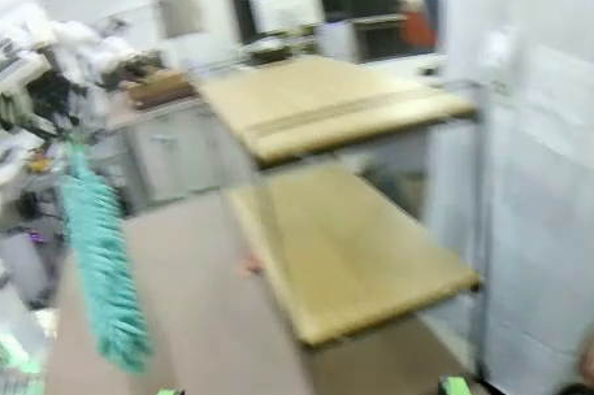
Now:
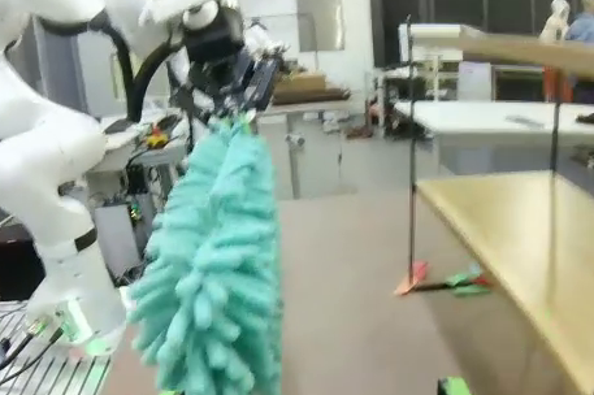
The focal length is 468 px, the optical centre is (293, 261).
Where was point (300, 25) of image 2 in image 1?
[159, 14]
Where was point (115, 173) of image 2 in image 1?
[11, 204]
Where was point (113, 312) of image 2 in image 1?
[35, 333]
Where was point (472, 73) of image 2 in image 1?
[330, 36]
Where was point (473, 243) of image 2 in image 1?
[256, 237]
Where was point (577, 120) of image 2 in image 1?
[420, 70]
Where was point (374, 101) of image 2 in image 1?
hidden
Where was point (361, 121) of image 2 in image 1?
hidden
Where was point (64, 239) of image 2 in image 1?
out of view
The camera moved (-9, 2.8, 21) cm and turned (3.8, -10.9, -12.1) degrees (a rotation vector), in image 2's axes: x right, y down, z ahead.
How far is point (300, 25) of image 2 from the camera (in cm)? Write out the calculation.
Same point in image 1: (159, 14)
Lens distortion: too large to triangulate
Estimated depth ≈ 514.7 cm
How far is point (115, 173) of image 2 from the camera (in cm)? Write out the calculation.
Same point in image 1: (11, 204)
Lens distortion: too large to triangulate
Estimated depth ≈ 230.2 cm
